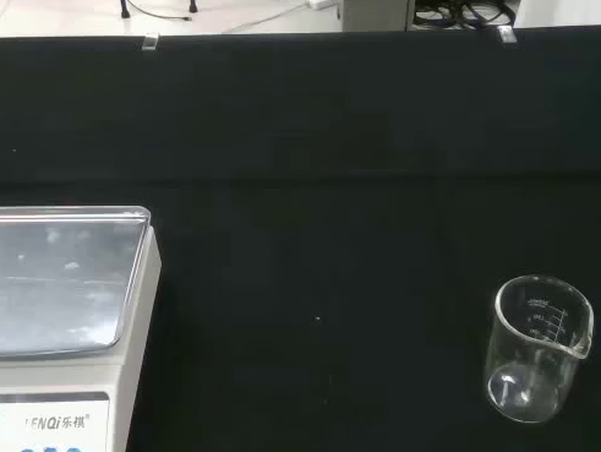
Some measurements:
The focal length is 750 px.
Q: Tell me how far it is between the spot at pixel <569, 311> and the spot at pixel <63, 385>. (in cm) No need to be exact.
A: Estimated: 38 cm.
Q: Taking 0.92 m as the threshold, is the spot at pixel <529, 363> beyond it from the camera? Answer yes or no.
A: no
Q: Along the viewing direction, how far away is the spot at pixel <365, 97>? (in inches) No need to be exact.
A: 37 in from the camera.
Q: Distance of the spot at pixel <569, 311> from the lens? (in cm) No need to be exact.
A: The spot at pixel <569, 311> sits about 57 cm away.
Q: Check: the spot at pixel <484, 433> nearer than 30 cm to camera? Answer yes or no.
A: no
